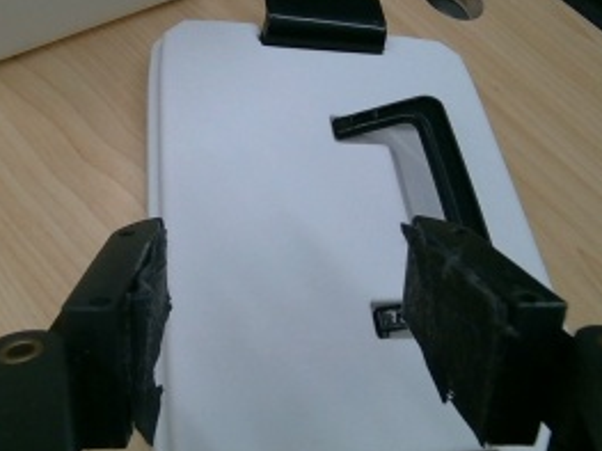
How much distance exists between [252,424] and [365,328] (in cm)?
5.8

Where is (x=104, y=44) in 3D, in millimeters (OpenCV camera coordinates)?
(-108, -99, 260)

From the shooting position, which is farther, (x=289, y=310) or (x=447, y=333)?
(x=289, y=310)

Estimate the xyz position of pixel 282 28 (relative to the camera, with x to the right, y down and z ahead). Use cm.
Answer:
(-1.0, -10.1, 25.4)

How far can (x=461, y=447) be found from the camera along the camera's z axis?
0.620 ft

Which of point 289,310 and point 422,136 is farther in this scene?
point 422,136

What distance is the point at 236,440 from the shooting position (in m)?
0.168

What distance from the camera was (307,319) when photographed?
0.195 metres

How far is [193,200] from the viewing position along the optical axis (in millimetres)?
204

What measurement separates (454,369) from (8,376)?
0.222 feet

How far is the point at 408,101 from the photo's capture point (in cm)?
24.0

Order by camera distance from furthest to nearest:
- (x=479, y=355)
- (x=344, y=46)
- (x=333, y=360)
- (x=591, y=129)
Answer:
(x=591, y=129)
(x=344, y=46)
(x=333, y=360)
(x=479, y=355)

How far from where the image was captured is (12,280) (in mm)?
192

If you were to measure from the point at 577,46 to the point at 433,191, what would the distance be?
0.228 metres

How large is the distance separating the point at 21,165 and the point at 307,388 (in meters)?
0.160

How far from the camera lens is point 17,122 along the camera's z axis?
22.4 cm

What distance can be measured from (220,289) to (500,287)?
13.0cm

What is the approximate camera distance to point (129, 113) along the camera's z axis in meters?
0.246

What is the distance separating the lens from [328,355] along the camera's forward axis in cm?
19.1

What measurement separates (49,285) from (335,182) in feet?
0.434

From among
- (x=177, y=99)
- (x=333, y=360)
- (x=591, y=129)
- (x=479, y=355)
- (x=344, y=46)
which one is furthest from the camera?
(x=591, y=129)

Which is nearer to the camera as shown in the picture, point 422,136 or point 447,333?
point 447,333

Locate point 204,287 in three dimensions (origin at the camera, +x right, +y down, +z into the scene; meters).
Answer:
(-0.037, 0.024, 0.189)
